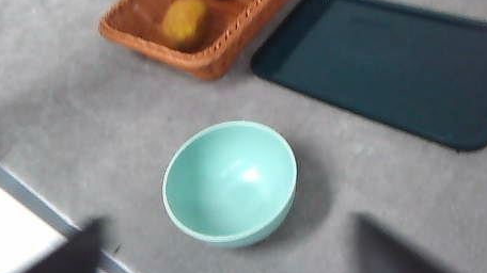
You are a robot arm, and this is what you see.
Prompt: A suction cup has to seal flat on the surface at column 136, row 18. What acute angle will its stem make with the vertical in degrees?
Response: 70 degrees

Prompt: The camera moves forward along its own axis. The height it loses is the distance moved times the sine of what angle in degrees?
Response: 51 degrees

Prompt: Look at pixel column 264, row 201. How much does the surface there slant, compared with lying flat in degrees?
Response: 9 degrees

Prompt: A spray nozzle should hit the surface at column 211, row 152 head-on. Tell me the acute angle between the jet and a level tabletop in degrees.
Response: 29 degrees

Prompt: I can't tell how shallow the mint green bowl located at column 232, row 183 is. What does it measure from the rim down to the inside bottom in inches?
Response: 2.0 inches

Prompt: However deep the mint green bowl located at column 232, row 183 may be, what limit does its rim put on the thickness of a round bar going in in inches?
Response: 4.4 inches

